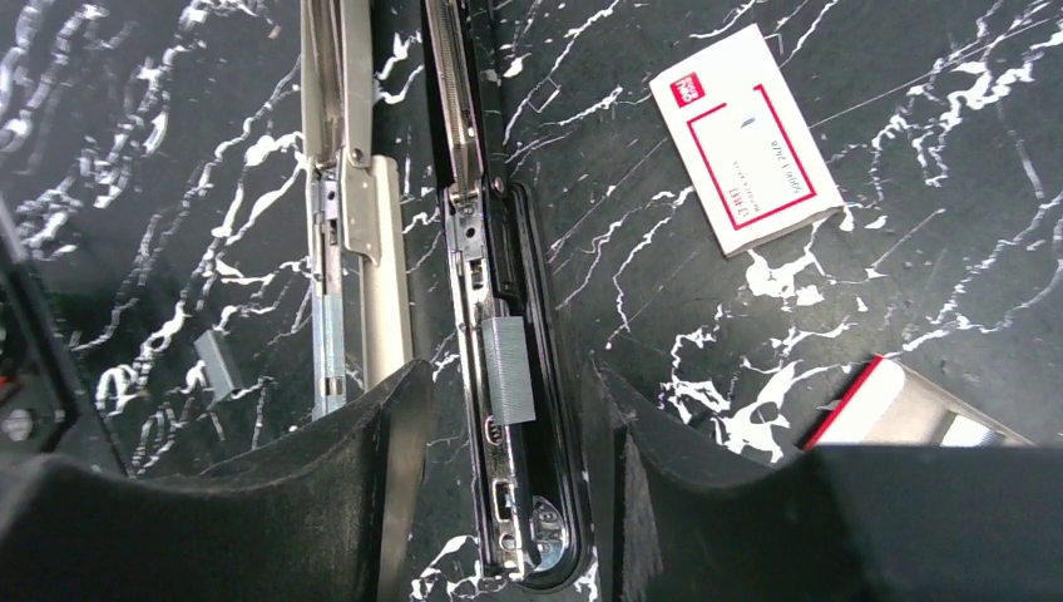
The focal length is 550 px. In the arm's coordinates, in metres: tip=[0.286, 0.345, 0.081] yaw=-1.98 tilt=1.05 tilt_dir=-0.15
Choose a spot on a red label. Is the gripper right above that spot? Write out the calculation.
Red label: pixel (688, 90)
Going straight down, the gripper lands at: (577, 371)
Offset right in the image ≈ 0.048 m
Offset up in the image ≈ 0.096 m
Image right, in the arm's axes = (cos(yaw), sin(yaw)) = (cos(-1.98), sin(-1.98)) = (-0.398, -0.917)
Image up, in the arm's axes = (-sin(yaw), cos(yaw)) = (0.917, -0.398)
Move = offset right × image right + offset up × image up = 0.048 × (-0.398, -0.917) + 0.096 × (0.917, -0.398) = (0.069, -0.082) m
New position = tip + move = (0.286, 0.345) + (0.069, -0.082) = (0.355, 0.263) m
Length of the move = √(0.069² + (-0.082)²) = 0.107 m
Lined up (within 0.02 m)? 0.107 ≥ 0.02, so no
